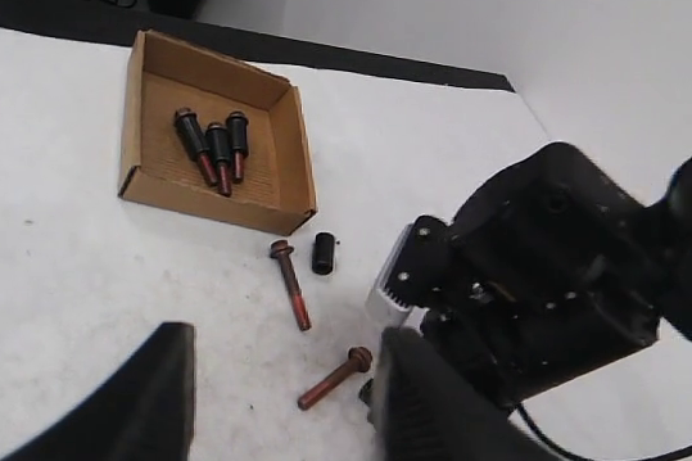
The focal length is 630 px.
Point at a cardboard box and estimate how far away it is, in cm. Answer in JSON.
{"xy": [134, 112], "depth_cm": 48.5}
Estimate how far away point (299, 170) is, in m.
0.550
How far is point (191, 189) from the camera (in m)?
0.469
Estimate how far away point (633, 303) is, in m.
0.297
